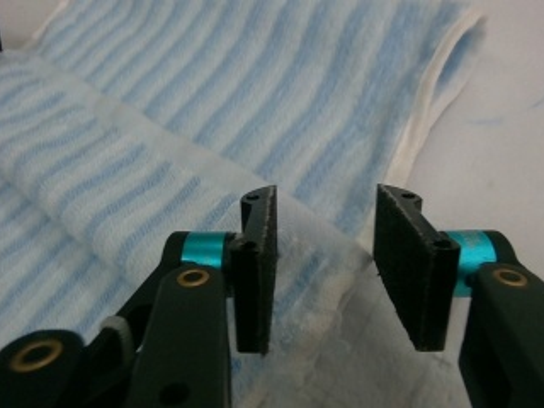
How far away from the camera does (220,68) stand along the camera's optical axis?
0.186 metres

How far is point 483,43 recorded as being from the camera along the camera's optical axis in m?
0.155

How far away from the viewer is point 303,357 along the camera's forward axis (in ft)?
0.360

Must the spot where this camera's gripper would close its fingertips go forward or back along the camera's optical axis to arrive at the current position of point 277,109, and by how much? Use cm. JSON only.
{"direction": "forward", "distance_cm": 5.1}

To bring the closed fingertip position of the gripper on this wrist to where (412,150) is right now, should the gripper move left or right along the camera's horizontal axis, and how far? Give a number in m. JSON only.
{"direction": "right", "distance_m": 0.038}

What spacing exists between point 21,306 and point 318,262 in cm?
11.2

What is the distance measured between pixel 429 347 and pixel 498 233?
2.8 centimetres

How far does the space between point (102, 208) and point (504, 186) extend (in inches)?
5.57

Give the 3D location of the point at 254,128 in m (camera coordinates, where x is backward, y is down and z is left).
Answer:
(-0.159, -0.033, 0.007)

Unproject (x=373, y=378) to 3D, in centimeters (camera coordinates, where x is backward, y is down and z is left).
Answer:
(-10.2, 4.9, -2.9)

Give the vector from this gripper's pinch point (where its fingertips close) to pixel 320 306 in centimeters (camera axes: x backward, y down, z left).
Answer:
(-0.3, 2.6, -0.1)

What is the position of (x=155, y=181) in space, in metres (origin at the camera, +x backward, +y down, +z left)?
(-0.146, -0.009, 0.045)

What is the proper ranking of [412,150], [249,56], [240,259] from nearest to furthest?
[240,259]
[412,150]
[249,56]

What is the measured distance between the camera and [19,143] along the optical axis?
18.0 centimetres

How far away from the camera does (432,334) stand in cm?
7.2

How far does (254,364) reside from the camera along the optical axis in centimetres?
11.2

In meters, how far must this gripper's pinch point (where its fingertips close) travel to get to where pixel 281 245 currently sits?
0.013

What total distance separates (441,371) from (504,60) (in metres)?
0.127

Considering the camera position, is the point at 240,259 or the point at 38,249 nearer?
the point at 240,259

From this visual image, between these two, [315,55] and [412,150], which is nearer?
[412,150]

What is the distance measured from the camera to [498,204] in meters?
0.118

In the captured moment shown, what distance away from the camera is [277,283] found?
0.370 ft

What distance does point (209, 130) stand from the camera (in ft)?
0.541

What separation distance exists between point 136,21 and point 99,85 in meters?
0.053

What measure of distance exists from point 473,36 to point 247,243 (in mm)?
147

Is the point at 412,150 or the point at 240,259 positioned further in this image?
the point at 412,150

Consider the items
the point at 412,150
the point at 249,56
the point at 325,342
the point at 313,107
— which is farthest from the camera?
the point at 249,56
